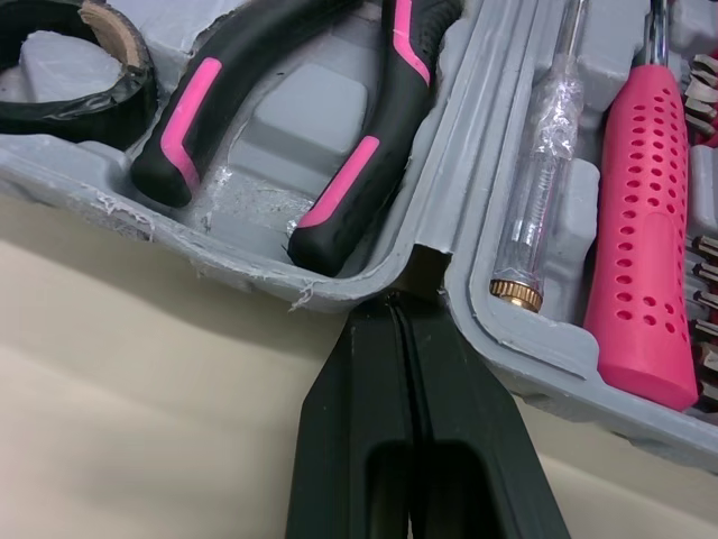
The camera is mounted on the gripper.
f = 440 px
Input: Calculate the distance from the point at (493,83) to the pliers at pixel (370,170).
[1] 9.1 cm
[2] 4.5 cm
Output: 2
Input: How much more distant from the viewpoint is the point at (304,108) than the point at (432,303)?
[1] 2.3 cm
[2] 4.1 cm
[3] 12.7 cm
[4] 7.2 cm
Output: 1
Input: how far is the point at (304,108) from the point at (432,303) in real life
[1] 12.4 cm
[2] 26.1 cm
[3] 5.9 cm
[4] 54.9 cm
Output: 3
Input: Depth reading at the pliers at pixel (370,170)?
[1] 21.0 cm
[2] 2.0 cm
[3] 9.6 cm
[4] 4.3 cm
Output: 3
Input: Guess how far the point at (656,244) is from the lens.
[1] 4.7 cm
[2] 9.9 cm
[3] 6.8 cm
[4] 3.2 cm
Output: 2
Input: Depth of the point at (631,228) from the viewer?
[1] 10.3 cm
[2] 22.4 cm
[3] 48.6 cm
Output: 1
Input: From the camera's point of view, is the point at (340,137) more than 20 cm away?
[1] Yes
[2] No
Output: 2
